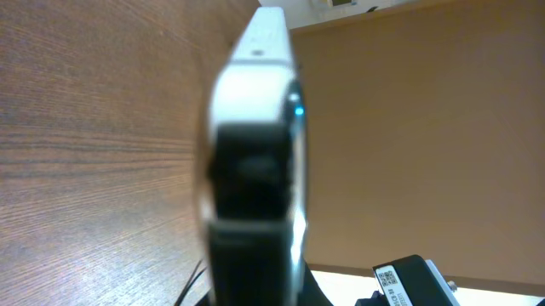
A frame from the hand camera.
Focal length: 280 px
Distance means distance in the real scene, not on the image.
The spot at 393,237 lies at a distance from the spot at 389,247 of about 3.6 cm.
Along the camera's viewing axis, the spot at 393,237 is 85.2 cm out.
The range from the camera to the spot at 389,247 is 85.7 cm.
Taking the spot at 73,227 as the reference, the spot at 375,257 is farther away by 64.3 cm.
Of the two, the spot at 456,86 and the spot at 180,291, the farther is the spot at 456,86.
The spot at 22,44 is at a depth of 20.3 cm.
